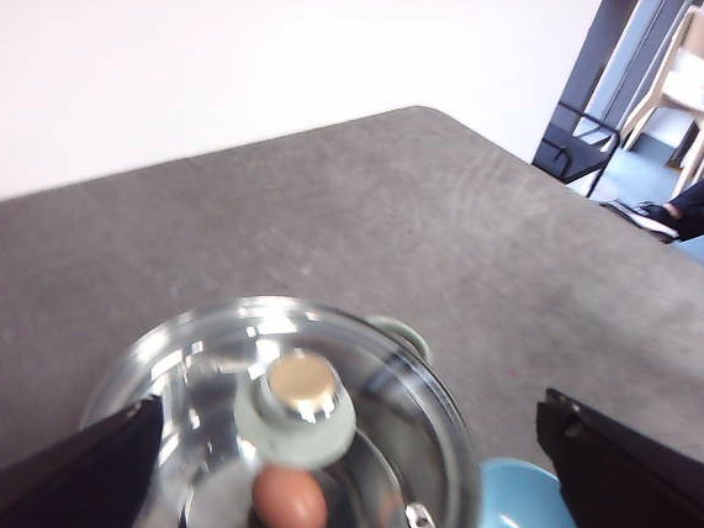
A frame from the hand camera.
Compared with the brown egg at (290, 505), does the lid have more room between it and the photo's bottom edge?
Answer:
Yes.
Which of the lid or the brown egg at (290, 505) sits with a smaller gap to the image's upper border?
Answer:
The lid.
